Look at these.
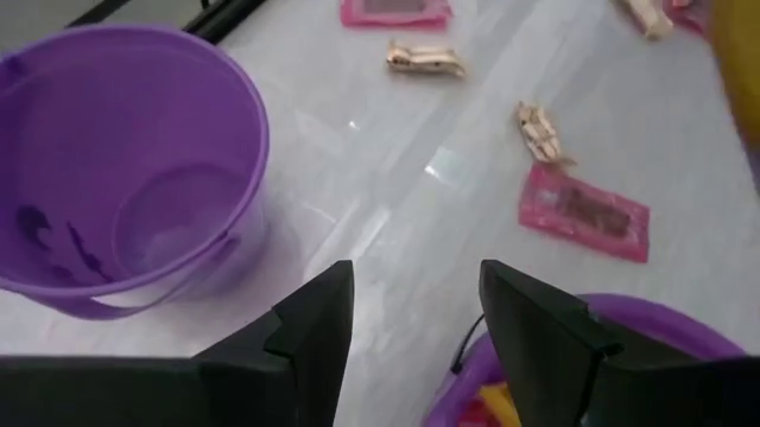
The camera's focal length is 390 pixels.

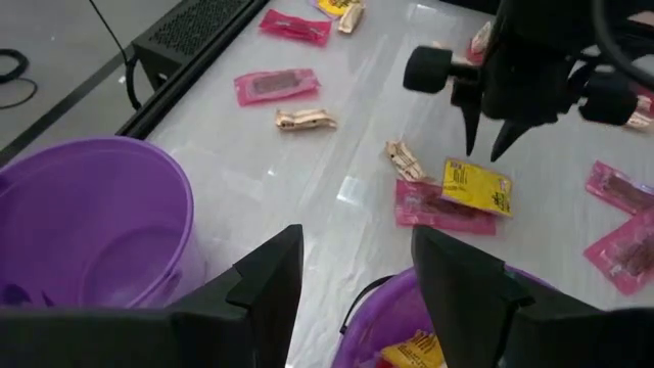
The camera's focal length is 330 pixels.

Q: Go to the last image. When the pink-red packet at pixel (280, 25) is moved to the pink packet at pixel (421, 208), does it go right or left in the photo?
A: Right
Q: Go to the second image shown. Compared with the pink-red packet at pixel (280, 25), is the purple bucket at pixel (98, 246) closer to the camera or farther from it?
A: Closer
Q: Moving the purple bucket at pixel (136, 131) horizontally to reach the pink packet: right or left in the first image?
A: Right
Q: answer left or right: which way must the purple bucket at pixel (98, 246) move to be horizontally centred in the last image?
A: Right
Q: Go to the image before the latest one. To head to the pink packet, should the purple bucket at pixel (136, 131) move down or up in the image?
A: Down
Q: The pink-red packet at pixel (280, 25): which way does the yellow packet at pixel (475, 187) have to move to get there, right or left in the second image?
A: Left
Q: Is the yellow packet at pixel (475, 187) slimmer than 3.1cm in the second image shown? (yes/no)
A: No
